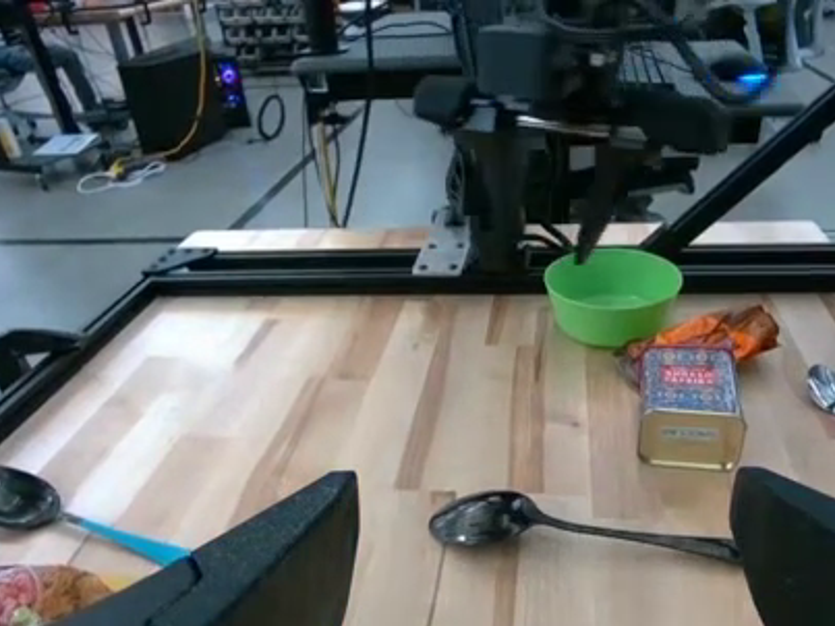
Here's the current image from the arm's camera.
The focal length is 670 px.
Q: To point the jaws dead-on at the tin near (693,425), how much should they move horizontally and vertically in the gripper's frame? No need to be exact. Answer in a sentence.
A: It's 5 in to the right and 5 in down in the gripper's frame.
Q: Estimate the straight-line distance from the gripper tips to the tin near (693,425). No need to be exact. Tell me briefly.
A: Distance from the fingertips to the tin: 13 in.
